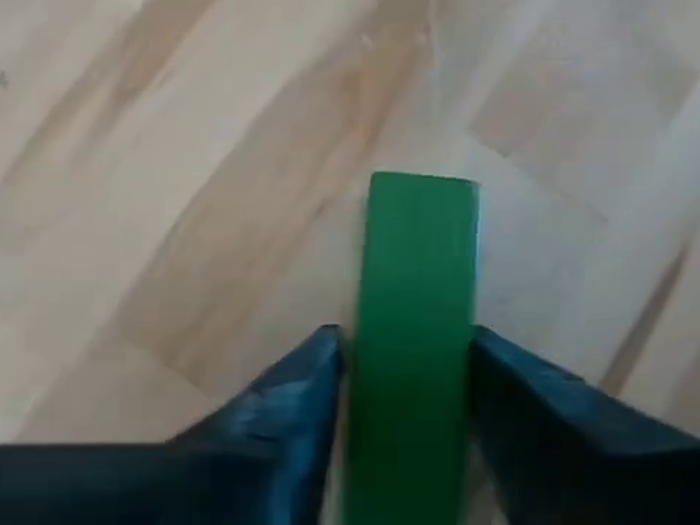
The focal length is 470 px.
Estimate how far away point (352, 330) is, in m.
0.096
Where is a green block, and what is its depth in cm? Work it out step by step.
Position in the image: (404, 454)
Endpoints: (353, 347), (467, 354)
Apparent span = √((467 − 353)² + (354 − 347)²) = 114 px
True span ≈ 2.2 cm
Depth = focal length × true span ÷ apparent span = 470 × 2.2 ÷ 114 = 9.1 cm
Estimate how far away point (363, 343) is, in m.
0.093
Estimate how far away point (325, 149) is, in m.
0.103
